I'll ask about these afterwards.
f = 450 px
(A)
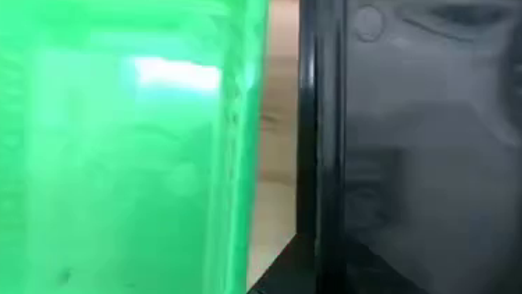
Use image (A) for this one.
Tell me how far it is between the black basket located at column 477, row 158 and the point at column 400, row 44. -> Measured point to point, the black basket located at column 477, row 158 and the point at column 400, row 44 are 2.0 inches apart.
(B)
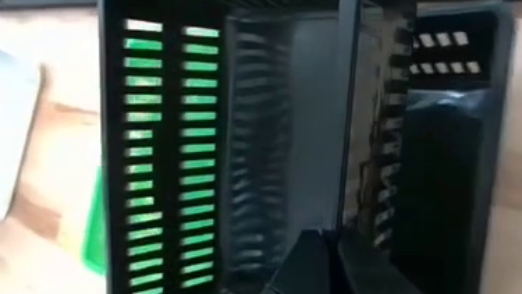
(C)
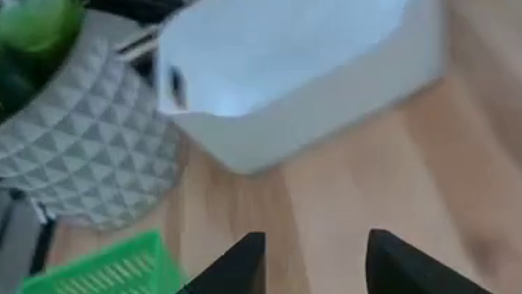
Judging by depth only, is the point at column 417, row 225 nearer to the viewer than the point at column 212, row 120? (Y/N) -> Y
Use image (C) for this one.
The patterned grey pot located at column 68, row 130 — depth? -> The range from the camera to the patterned grey pot located at column 68, row 130 is 13.1 inches.
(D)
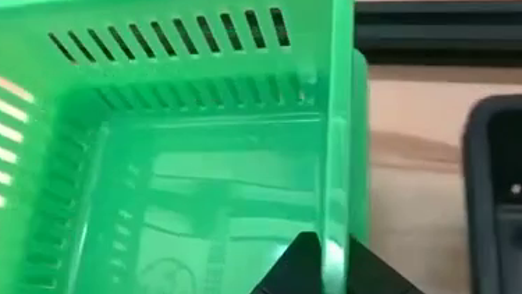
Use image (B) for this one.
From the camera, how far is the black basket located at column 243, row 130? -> By my estimate, the black basket located at column 243, row 130 is 7.9 inches from the camera.
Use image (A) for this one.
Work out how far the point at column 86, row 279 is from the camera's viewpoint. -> The distance between the lens and the point at column 86, row 279 is 6.7 inches.
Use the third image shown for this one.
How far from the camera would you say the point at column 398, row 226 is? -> Measured from the camera, the point at column 398, row 226 is 10.3 inches away.
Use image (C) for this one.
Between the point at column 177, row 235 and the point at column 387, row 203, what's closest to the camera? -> From the camera's viewpoint, the closer of the point at column 177, row 235 and the point at column 387, row 203 is the point at column 387, row 203.
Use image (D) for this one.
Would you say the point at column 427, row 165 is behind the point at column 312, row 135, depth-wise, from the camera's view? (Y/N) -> Y
